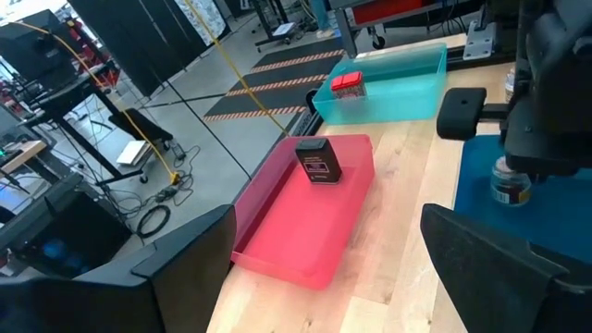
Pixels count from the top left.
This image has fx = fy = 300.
Moving forward 25 cm along where it's aimed, does the hand stay short of the pink tray at pixel (297, 215)?
Yes.
Is the gripper pointing at the black box at pixel (315, 153) tightly enough, meaning within 4 cm?
No.
Along the tool's pointing axis, how far past the tip is the black box at pixel (315, 153) (centimeters)? Leave out the unit.
38.2
